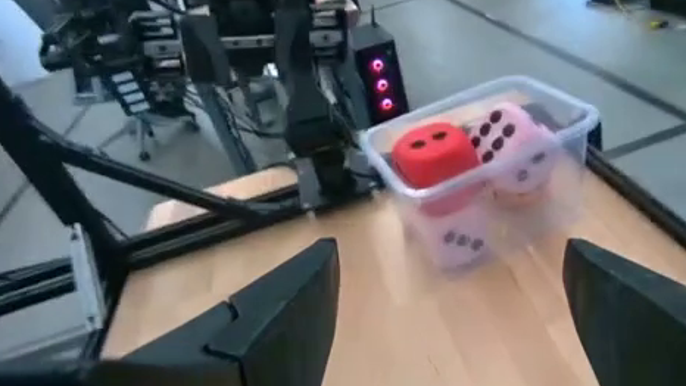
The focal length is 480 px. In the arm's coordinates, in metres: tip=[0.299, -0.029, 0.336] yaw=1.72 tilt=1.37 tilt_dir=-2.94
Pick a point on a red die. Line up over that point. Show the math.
Red die: at (433, 152)
Where the gripper would land: below the picture
Error right in the picture ≈ -0.031 m
Error up in the picture ≈ 0.373 m
Picture right, in the arm's axes = (cos(yaw), sin(yaw)) = (cos(1.72), sin(1.72)) = (-0.149, 0.989)
Picture up, in the arm's axes = (-sin(yaw), cos(yaw)) = (-0.989, -0.149)
Move = error right × picture right + error up × picture up = -0.031 × (-0.149, 0.989) + 0.373 × (-0.989, -0.149) = (-0.364, -0.086) m
Goal = tip + move = (0.299, -0.029) + (-0.364, -0.086) = (-0.065, -0.115) m
Distance to move = √((-0.364)² + (-0.086)²) = 0.374 m
Lined up already (within 0.02 m)? 0.374 ≥ 0.02, so no
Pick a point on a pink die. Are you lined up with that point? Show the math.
Pink die: at (511, 139)
Where the gripper would land: below the picture
Error right in the picture ≈ 0.056 m
Error up in the picture ≈ 0.392 m
Picture right, in the arm's axes = (cos(yaw), sin(yaw)) = (cos(1.72), sin(1.72)) = (-0.149, 0.989)
Picture up, in the arm's axes = (-sin(yaw), cos(yaw)) = (-0.989, -0.149)
Move = error right × picture right + error up × picture up = 0.056 × (-0.149, 0.989) + 0.392 × (-0.989, -0.149) = (-0.396, -0.003) m
Goal = tip + move = (0.299, -0.029) + (-0.396, -0.003) = (-0.097, -0.032) m
Distance to move = √((-0.396)² + (-0.003)²) = 0.396 m
Lined up (within 0.02 m)? 0.396 ≥ 0.02, so no
